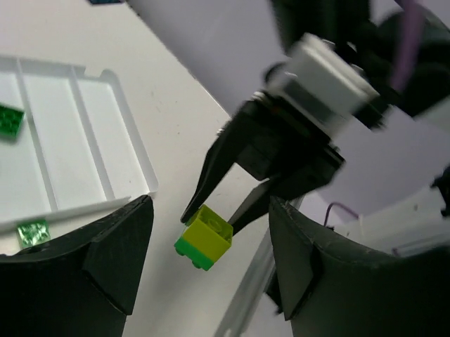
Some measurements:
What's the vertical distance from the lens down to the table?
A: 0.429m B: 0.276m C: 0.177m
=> A
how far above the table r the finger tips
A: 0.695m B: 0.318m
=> B
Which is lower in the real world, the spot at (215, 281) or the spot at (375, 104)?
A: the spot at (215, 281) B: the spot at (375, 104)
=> A
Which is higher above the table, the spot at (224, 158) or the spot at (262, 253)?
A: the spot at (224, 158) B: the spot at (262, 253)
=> A
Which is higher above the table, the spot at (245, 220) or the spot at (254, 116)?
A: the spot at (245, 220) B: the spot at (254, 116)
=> B
